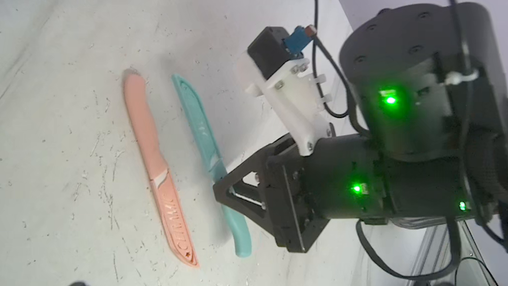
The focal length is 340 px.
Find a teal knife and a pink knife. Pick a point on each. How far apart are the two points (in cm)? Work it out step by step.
Teal knife: at (194, 110), depth ≈ 34.2 cm
Pink knife: at (140, 115), depth ≈ 29.9 cm
Offset in the image plane ≈ 3.9 cm
Depth offset = 34.2 − 29.9 = 4.3 cm
Total distance = √(offset in the image plane² + depth offset²) = √(3.9² + 4.3²) = 5.8 cm
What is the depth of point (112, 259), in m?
0.266
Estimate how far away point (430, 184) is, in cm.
20.1
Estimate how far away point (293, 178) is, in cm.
23.5
